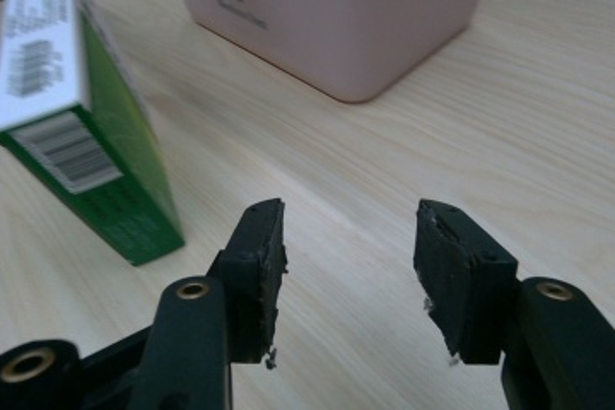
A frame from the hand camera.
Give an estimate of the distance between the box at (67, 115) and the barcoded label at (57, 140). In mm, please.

10 millimetres.

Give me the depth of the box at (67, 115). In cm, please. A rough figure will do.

12 centimetres.

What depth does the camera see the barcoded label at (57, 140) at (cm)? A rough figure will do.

12 centimetres.

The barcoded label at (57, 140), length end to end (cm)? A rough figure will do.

3 centimetres.

